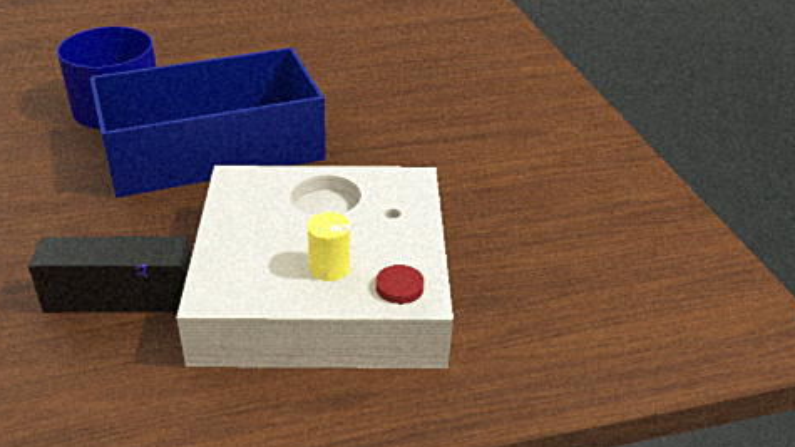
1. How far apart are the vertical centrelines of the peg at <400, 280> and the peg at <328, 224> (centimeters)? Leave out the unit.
5
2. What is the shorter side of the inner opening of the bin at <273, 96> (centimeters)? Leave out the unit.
10
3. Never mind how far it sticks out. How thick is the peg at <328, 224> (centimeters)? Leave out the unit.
3
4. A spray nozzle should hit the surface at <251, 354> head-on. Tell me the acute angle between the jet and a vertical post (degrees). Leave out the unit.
90
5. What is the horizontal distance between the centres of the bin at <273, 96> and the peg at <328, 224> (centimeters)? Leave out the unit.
25
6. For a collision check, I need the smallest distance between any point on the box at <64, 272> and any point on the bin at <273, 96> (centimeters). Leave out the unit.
11
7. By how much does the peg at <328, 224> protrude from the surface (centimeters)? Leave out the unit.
4
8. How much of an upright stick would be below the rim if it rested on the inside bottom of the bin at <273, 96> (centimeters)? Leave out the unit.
6
